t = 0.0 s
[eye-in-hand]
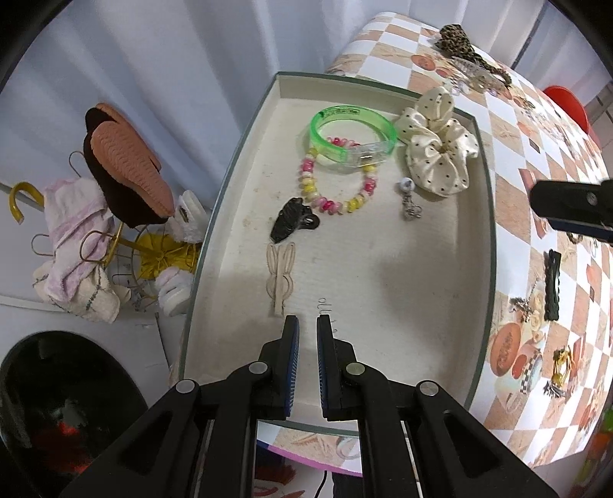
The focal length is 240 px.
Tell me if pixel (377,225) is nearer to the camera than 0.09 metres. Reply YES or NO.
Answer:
NO
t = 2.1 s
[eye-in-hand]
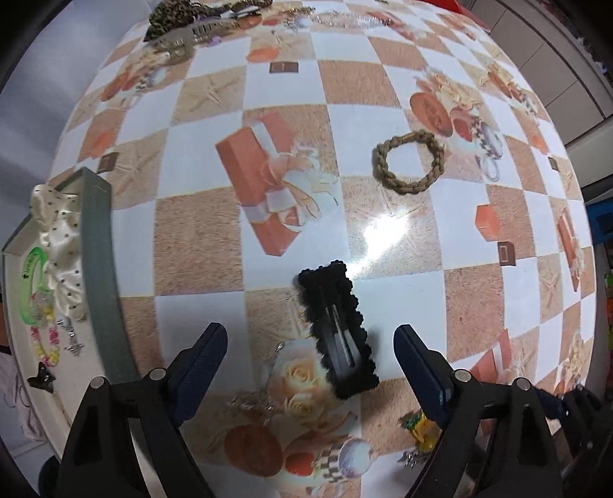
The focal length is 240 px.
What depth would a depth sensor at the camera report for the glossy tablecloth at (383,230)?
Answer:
The camera is 0.141 metres from the glossy tablecloth at (383,230).
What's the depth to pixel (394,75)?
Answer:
0.160 metres, roughly.
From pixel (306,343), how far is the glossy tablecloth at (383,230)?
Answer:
About 0.083 metres apart.
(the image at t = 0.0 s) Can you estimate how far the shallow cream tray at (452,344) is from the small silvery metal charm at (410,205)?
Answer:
I'd say 0.121 metres.
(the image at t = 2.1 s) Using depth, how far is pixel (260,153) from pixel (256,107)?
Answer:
~0.045 metres
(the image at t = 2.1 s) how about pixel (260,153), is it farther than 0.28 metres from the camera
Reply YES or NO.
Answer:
NO
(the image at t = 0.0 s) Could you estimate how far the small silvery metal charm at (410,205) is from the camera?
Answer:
Roughly 0.179 metres.
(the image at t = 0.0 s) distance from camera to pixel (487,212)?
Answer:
Its depth is about 0.152 metres.
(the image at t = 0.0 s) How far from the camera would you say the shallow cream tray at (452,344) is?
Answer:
The camera is 0.158 metres from the shallow cream tray at (452,344).
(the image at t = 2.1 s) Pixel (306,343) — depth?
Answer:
Estimated at 0.132 metres.
